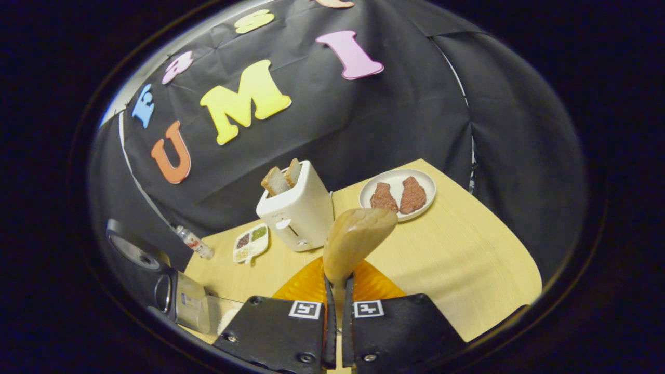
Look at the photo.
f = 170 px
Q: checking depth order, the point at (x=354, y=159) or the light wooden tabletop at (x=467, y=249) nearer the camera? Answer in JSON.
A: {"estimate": "light wooden tabletop at (x=467, y=249)"}
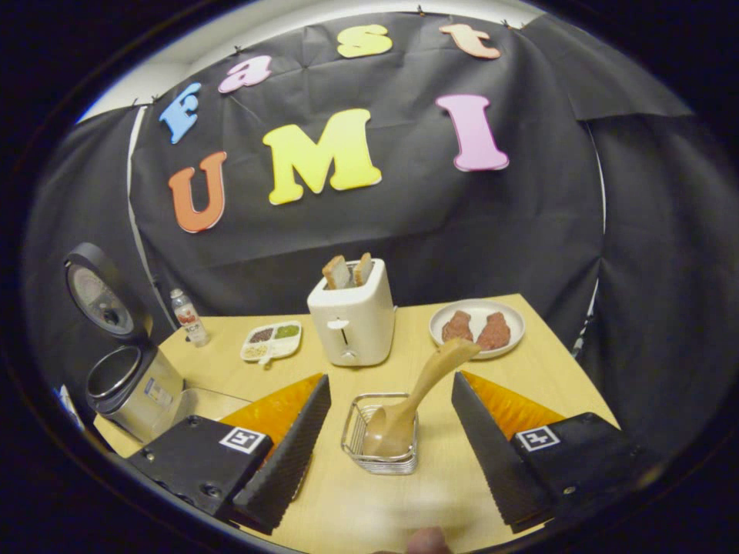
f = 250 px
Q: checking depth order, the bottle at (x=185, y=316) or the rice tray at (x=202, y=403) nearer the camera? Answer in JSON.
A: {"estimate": "rice tray"}
